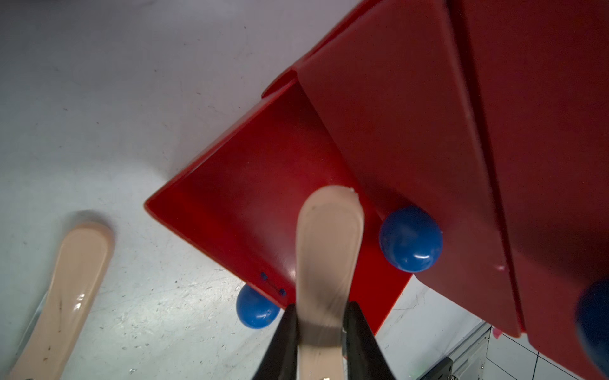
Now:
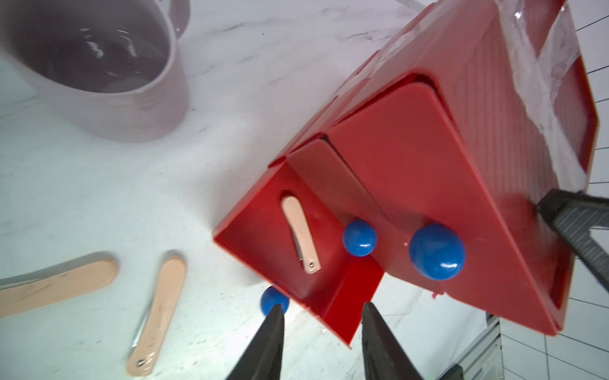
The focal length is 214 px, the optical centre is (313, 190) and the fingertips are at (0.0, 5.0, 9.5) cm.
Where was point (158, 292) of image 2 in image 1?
[58, 279]
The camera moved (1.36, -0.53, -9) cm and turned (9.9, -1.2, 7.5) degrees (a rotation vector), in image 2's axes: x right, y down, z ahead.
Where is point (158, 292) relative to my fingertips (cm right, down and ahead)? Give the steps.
In image 1: (58, 279)
Lens distortion: small
Without the rotation = (58, 279) rotated by (-9.9, 1.2, -7.5) degrees = (59, 360)
Parallax in x = 59 - 158 = -99 px
Pixels from centre = 59 - 313 = -254 px
Depth = (focal length * move right - pixels from centre * move ahead) / parallax = (214 * 1.36 - (-254) * (-9)) / (-99) = (291.04 - 2286) / (-99) = -1994.96 / (-99) = 20.2 cm
Right of the camera: about -14.7 cm
Down from the camera: about 9.1 cm
From the fingertips = (right, down, depth) - fingertips = (-14.7, 9.1, 20.2) - (0.0, 5.0, 9.5) = (-14.7, 4.1, 10.7) cm
Between the fingers? no
